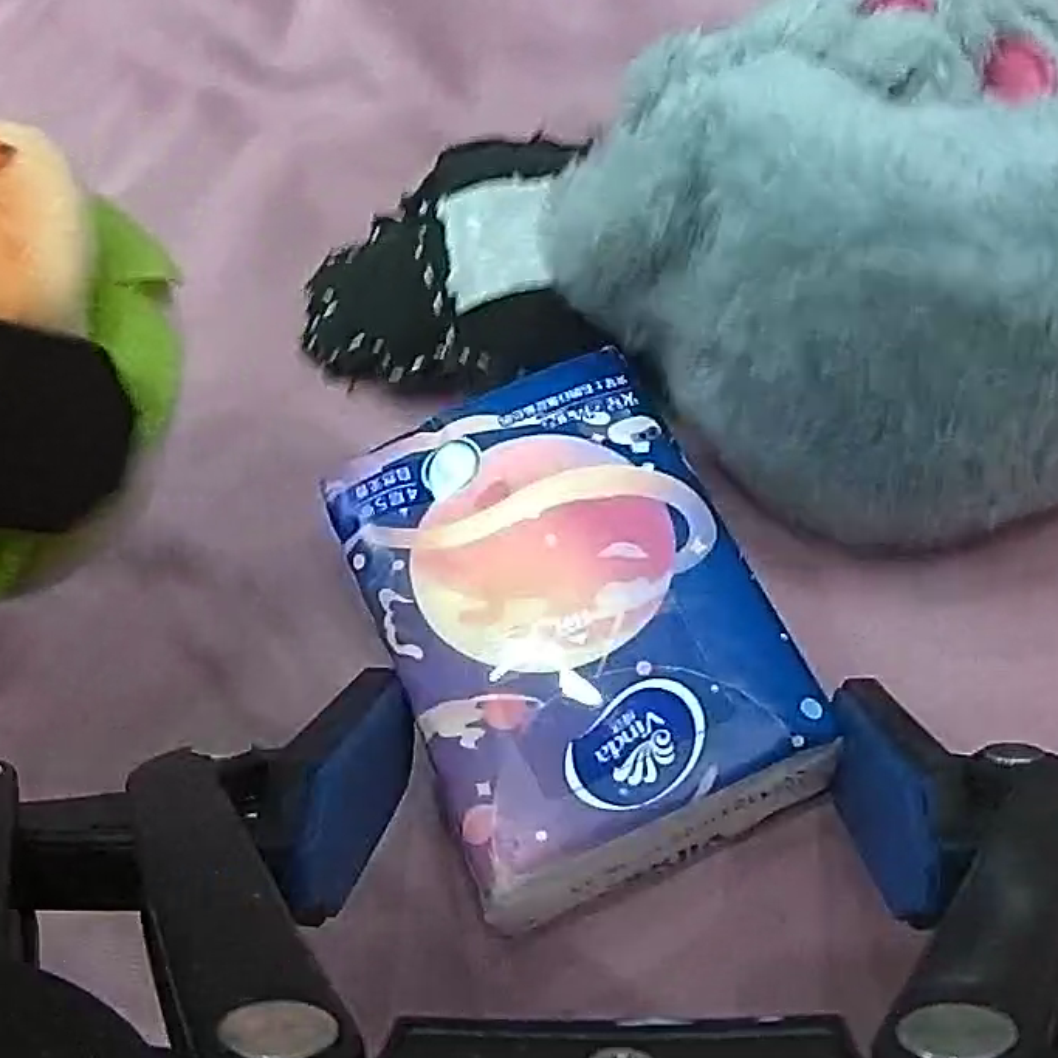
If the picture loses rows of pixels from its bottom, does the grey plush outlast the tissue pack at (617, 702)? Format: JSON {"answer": "yes"}
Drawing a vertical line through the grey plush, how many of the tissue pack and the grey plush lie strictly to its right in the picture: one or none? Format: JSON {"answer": "none"}
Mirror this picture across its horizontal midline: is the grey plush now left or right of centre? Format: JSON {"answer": "right"}
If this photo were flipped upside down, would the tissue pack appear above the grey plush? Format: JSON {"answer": "yes"}
